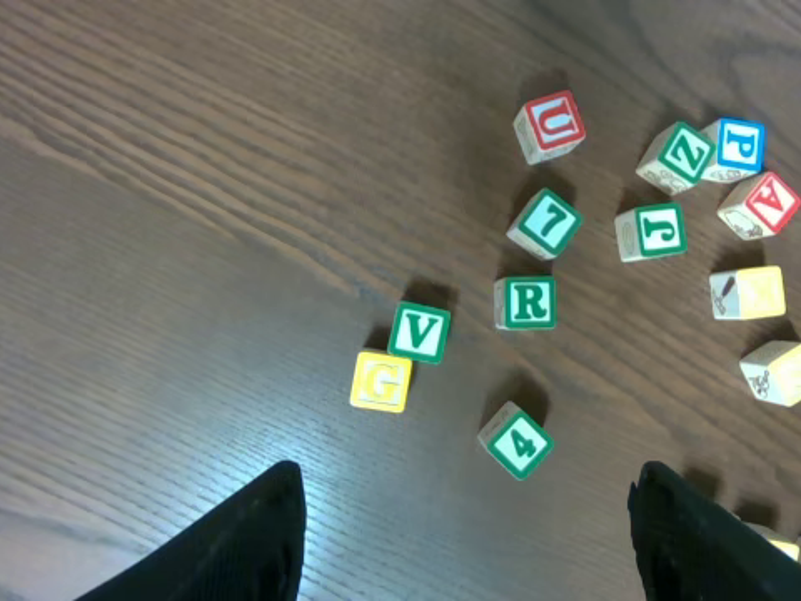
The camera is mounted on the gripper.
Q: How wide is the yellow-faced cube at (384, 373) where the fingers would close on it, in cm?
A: roughly 3.0 cm
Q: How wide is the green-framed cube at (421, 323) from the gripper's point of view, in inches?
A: 1.2 in or so.
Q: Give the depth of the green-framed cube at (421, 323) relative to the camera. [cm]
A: 30.3 cm or so.
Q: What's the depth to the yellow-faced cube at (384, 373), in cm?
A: Somewhere near 30.0 cm.
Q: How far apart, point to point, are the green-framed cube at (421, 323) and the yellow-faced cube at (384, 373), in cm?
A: Looks like 3.4 cm.
